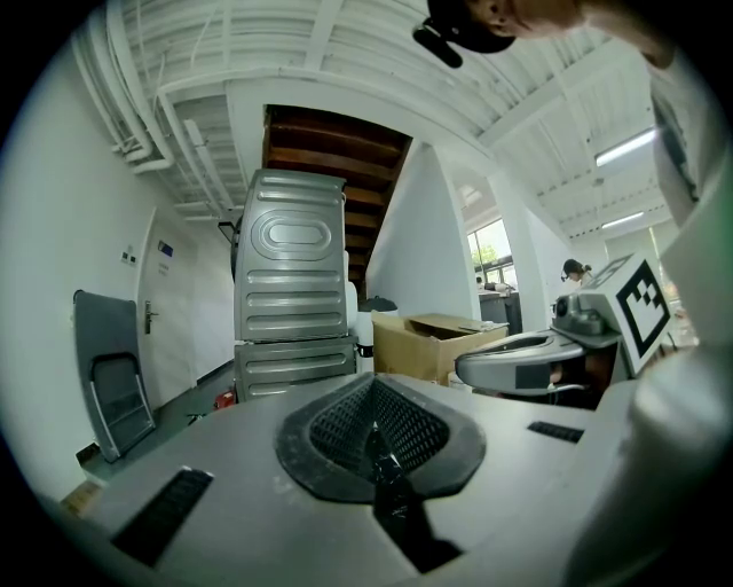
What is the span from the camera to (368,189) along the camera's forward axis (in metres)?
1.638

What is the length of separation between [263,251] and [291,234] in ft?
0.457

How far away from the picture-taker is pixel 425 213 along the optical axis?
1344 millimetres

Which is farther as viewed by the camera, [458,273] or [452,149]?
[452,149]

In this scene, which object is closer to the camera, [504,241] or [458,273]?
[458,273]

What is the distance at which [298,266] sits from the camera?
2.282 ft

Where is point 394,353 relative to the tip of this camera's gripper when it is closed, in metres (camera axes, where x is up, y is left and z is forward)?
(-0.236, -0.109, 0.668)

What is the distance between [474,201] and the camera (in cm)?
394.9

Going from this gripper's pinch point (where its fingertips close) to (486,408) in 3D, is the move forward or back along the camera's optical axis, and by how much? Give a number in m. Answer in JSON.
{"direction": "back", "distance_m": 0.057}

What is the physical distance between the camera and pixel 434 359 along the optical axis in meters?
0.588

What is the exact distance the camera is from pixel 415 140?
48.08 inches

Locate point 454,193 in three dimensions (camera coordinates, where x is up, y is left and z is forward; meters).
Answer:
(0.755, -0.645, 1.138)

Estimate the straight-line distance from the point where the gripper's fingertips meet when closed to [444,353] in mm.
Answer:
577

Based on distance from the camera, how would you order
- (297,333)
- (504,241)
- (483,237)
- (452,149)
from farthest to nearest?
(483,237) → (504,241) → (452,149) → (297,333)

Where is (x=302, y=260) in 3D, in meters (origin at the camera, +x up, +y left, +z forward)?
(0.134, 0.285, 0.706)

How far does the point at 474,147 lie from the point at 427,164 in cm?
49.6

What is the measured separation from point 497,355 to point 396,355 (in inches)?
27.09

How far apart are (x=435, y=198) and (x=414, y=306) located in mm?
931

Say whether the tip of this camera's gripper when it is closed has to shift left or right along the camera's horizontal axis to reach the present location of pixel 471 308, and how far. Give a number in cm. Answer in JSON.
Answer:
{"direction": "right", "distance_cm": 64.2}

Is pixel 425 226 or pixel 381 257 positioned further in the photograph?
pixel 381 257

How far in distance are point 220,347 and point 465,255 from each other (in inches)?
154.26

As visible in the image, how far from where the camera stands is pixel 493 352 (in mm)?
131

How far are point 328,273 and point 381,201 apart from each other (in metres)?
1.327

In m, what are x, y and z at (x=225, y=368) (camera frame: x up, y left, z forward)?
(-1.397, 2.628, 2.448)

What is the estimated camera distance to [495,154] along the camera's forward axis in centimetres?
124.1

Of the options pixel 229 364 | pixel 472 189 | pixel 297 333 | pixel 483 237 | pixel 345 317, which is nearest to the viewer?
pixel 297 333

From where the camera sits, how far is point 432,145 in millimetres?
1183
